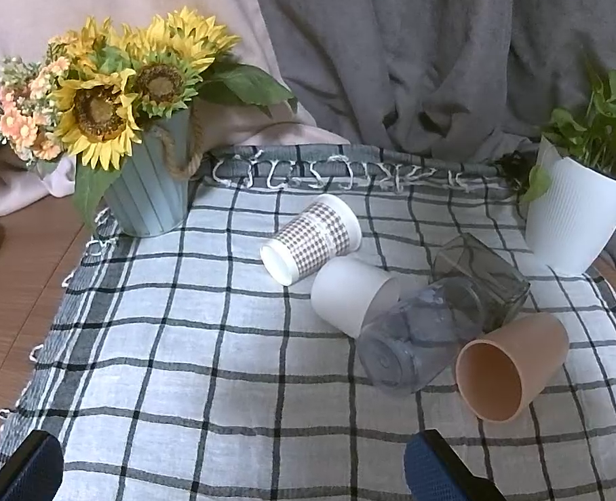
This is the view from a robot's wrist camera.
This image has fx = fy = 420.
How far is the white potted plant seen at [578, 214] from me, looking through this camera, in mm? Number only.

437

Tell me: the patterned paper cup seen at [310, 245] or the plain white cup seen at [351, 292], which is nearer the camera?

plain white cup

I wonder if the spot at pixel [199, 312] is further away from the camera than the spot at pixel [540, 84]. True or false?

false

